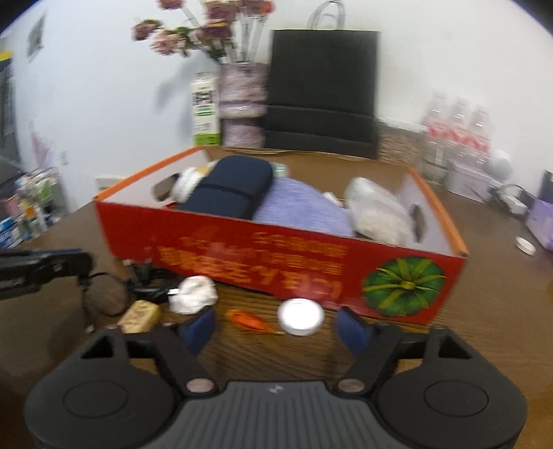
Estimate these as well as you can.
Input: Which object, the spot at <195, 249> or the spot at <237, 167>, has more distance to the camera?
Output: The spot at <237, 167>.
Input: Work out which of the spot at <272, 218> and the spot at <128, 312> is closer to the camera.
Output: The spot at <128, 312>.
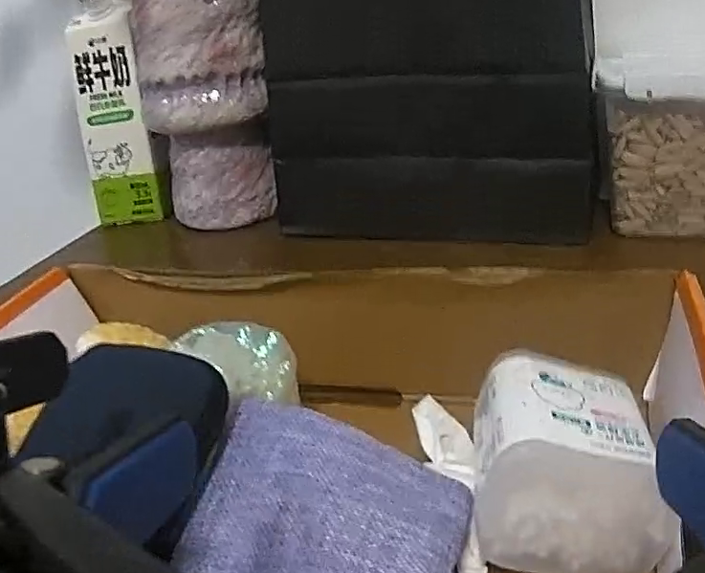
Input: Which object, the spot at <396, 550> or the spot at <699, 249>, has more distance to the camera?
Output: The spot at <699, 249>.
Input: Work out which of the spot at <134, 223> and the spot at <350, 209> is closer to the camera.
Output: The spot at <350, 209>.
